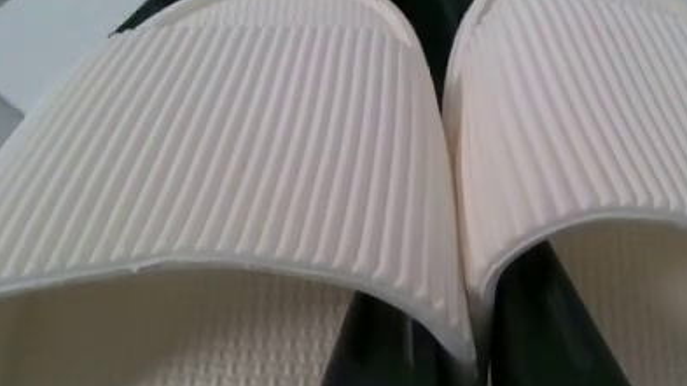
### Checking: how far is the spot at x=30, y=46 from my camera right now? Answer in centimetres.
Its depth is about 34.4 cm.

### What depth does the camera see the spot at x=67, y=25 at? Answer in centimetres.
34.9 cm or so.

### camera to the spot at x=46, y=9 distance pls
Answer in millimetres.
Somewhere near 359 mm.

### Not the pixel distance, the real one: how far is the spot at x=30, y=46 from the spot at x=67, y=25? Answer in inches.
They're about 0.9 in apart.

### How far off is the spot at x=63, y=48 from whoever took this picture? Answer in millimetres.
About 341 mm.

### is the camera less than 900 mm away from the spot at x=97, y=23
Yes.

